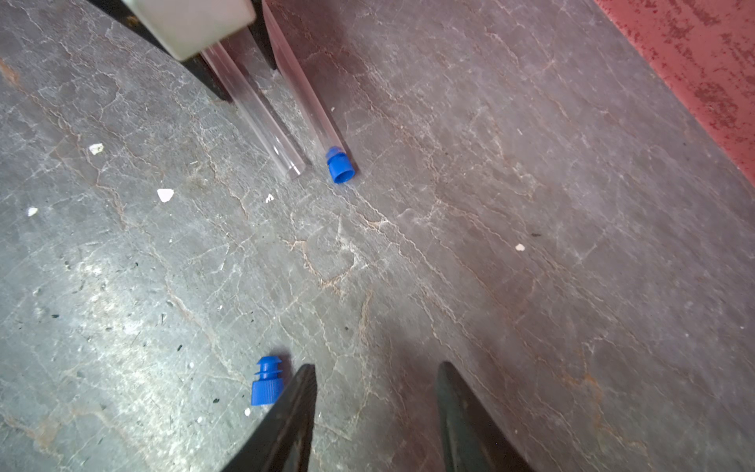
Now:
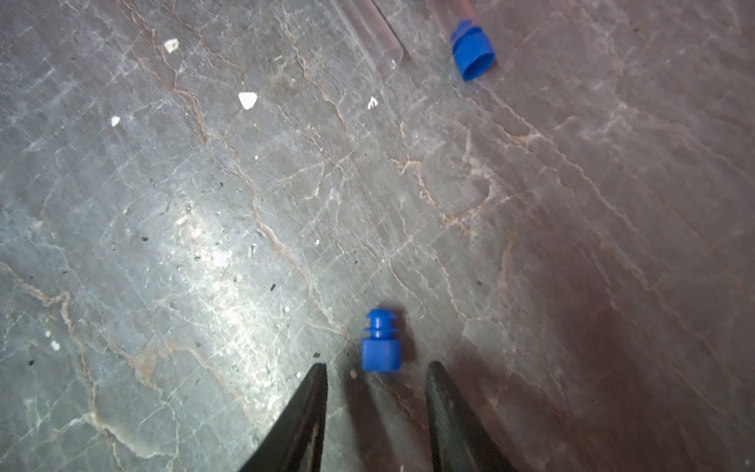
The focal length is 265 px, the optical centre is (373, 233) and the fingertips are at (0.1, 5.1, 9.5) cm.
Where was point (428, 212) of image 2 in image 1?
[310, 279]
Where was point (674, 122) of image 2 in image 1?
[468, 212]
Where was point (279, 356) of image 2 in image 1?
[182, 406]
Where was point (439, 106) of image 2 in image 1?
[319, 201]
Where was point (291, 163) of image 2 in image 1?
[201, 244]
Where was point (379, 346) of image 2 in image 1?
[265, 385]
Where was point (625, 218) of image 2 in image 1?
[441, 275]
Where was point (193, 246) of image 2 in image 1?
[105, 319]
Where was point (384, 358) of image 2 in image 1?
[269, 394]
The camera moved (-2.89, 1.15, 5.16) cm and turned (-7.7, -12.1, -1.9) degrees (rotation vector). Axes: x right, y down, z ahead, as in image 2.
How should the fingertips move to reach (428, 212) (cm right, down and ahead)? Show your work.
Same point in image 1: (310, 279)
Lens distortion: small
Corrected for the turn = (310, 279) rotated by (7.7, 12.1, 1.9) degrees = (367, 241)
Disparity in x = 367 - 428 = -61 px
Pixels from centre = 367 - 373 = -6 px
Depth = (focal length * move right - pixels from centre * move ahead) / disparity = (265 * (-2.89) - (-6) * 5.16) / (-61) = (-765.85 - (-30.96)) / (-61) = -734.89 / (-61) = 12.0 cm
Right of the camera = (x - centre x) * depth / focal length = (428 - 373) * 12.0 / 265 = 2.5 cm
Down from the camera = (y - centre y) * depth / focal length = (212 - 233) * 12.0 / 265 = -1.0 cm
From the fingertips = (right, down, depth) - fingertips = (2.5, -1.0, 12.0) - (0.1, 5.1, 9.5) = (2.4, -6.1, 2.5) cm
Would closing now pinch that exact spot? no
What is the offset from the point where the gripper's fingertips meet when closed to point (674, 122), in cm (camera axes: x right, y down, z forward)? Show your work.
Same point in image 1: (468, 212)
Lens distortion: small
Corrected for the turn = (468, 212) rotated by (7.7, 12.1, 1.9) degrees = (542, 176)
Disparity in x = 542 - 674 = -132 px
Pixels from centre = 542 - 373 = 169 px
Depth = (focal length * move right - pixels from centre * move ahead) / disparity = (265 * (-2.89) - 169 * 5.16) / (-132) = (-765.85 - 872.04) / (-132) = -1637.89 / (-132) = 12.4 cm
Right of the camera ≈ 14.2 cm
Down from the camera ≈ -4.9 cm
From the fingertips = (right, down, depth) - fingertips = (14.2, -4.9, 12.4) - (0.1, 5.1, 9.5) = (14.1, -10.0, 2.9) cm
Would closing now pinch that exact spot? no
